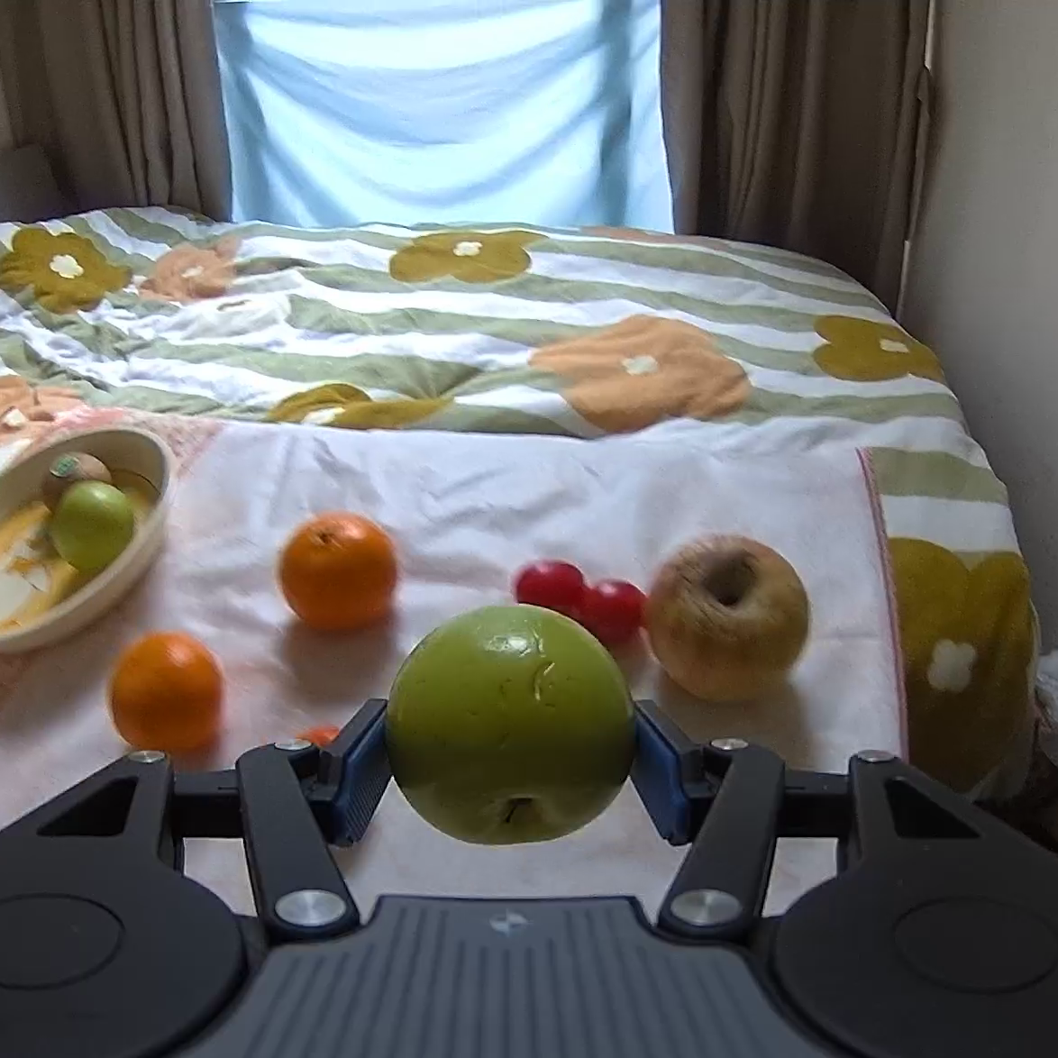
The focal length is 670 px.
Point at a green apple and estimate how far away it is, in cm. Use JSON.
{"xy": [509, 709], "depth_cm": 11.2}
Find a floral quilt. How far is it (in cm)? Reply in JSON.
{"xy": [495, 327], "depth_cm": 93.0}
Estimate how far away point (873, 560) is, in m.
0.331
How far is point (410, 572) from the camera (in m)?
0.350
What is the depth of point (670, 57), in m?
1.054
